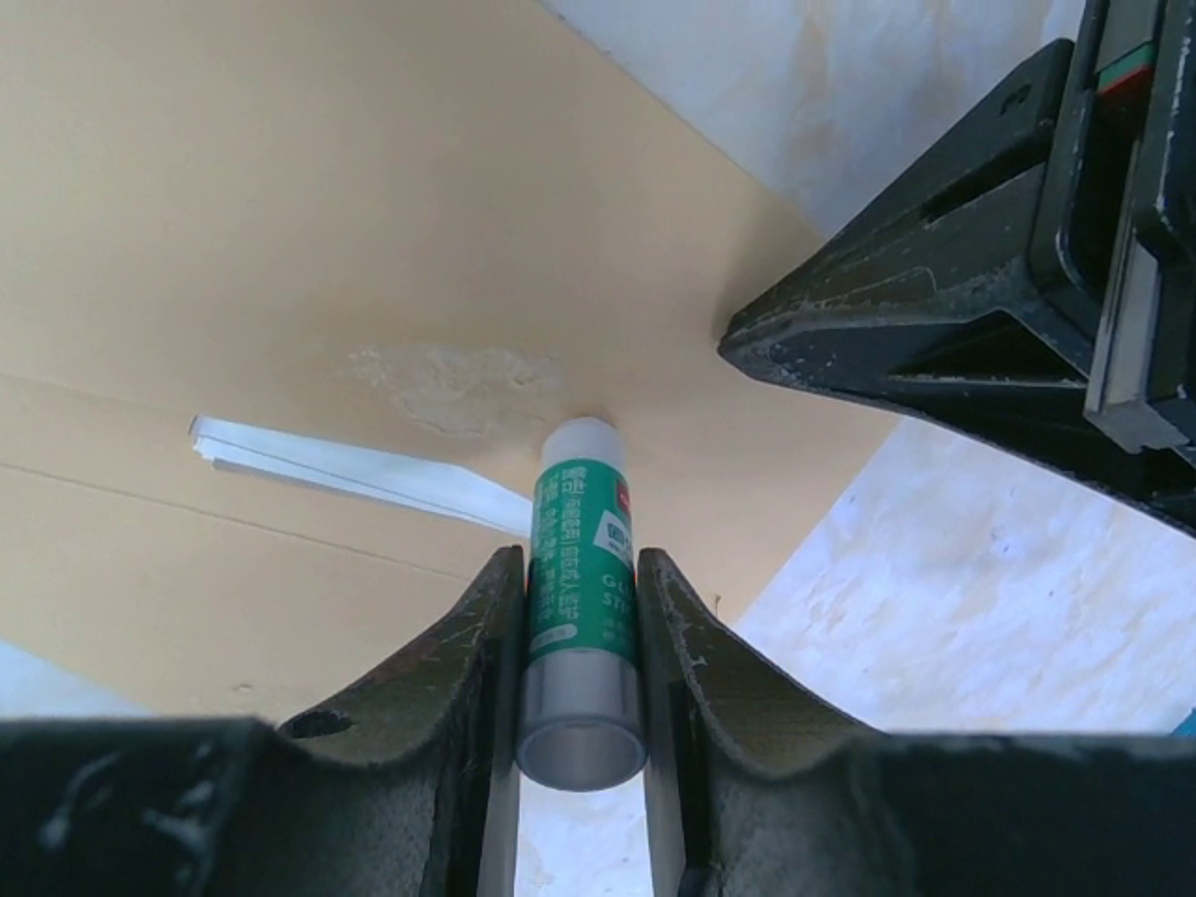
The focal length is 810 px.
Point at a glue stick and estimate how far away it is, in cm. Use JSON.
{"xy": [582, 737], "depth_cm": 8.2}
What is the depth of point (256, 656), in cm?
17.9
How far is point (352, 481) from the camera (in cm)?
16.4
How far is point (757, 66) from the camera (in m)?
0.150
